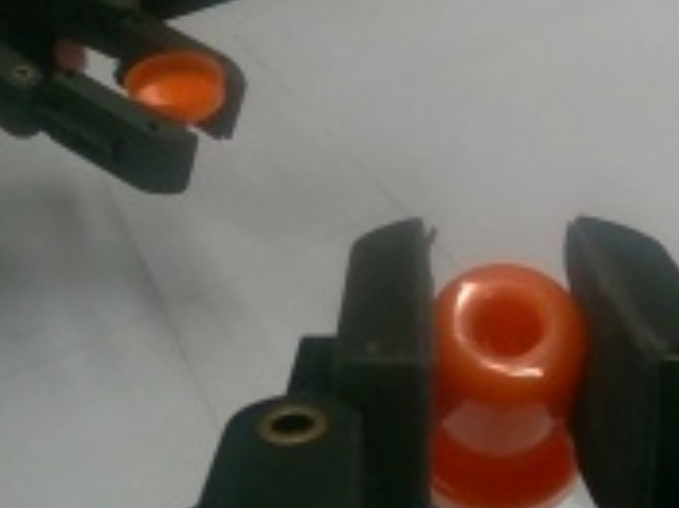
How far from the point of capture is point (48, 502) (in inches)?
9.58

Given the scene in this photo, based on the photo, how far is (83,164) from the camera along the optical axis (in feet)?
1.270

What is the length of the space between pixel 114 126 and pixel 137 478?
9.8 cm

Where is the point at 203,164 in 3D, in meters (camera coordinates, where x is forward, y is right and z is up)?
(0.367, -0.056, 0.038)

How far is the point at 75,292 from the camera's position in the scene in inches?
12.45

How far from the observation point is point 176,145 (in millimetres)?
225

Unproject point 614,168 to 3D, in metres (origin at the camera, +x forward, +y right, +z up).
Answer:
(0.307, 0.103, 0.032)

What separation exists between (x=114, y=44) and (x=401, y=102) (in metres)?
0.148

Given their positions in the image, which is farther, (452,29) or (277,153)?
(452,29)

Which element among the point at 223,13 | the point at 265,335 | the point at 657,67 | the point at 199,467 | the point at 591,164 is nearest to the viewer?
the point at 199,467

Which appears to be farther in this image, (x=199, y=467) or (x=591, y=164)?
(x=591, y=164)

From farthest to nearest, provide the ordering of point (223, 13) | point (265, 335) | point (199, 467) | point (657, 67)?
point (223, 13) > point (657, 67) > point (265, 335) > point (199, 467)

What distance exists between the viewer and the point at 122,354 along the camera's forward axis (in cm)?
28.5

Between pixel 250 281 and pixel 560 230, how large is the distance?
110 millimetres

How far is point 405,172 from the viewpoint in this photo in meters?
0.332

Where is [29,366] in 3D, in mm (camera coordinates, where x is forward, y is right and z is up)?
(289, -101, -37)

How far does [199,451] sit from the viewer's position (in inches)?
9.68

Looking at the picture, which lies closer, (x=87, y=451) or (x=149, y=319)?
(x=87, y=451)

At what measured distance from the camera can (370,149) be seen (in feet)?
1.148

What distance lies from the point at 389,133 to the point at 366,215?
5.5cm

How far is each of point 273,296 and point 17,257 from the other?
113mm

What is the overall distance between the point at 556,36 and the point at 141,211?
0.207m

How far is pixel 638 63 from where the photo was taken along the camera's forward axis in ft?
1.179
